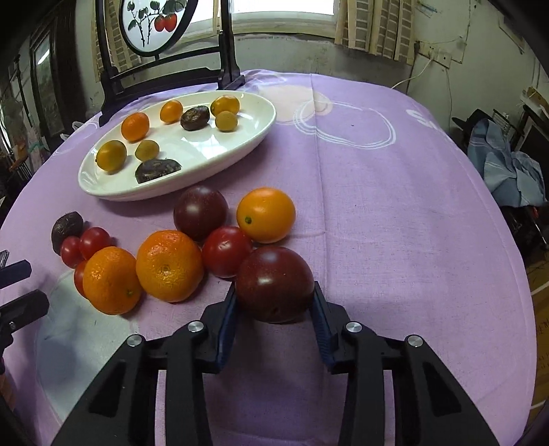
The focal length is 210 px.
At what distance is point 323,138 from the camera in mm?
222

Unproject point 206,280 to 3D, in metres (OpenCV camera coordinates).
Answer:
(-0.045, 0.030, 0.131)

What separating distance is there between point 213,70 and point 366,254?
1.448 feet

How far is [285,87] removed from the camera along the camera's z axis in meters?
0.33

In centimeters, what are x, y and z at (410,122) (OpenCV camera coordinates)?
(22.7, -18.7, 26.6)

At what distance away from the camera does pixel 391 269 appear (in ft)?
0.43

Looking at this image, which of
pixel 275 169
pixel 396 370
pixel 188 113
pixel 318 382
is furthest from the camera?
pixel 188 113

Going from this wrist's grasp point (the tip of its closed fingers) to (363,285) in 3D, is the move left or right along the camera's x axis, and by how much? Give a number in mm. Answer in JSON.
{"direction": "right", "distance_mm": 55}

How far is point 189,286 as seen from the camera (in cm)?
11.0

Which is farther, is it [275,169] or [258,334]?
[275,169]

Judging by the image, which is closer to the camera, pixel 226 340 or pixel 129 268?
pixel 226 340

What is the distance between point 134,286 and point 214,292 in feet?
0.17

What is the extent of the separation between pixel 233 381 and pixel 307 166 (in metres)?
0.18

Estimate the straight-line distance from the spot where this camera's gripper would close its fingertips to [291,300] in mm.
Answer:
33

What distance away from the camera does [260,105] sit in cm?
24.3

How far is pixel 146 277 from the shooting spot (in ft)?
0.34

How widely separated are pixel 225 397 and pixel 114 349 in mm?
84

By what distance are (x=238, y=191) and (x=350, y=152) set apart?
127mm

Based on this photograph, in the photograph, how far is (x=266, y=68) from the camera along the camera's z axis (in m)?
0.78

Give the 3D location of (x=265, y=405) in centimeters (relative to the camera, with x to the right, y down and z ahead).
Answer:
(-0.6, 9.2, 8.6)

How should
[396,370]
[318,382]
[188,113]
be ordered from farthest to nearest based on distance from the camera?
[188,113] → [318,382] → [396,370]

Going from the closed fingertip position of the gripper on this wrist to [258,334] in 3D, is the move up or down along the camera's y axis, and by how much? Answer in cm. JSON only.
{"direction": "down", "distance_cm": 2.1}

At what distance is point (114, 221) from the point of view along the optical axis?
159mm

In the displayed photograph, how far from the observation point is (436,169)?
0.650 feet

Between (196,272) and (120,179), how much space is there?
171 millimetres

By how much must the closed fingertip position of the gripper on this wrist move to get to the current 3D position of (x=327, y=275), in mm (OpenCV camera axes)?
(32, -10, 3)

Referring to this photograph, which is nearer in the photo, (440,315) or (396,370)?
(396,370)
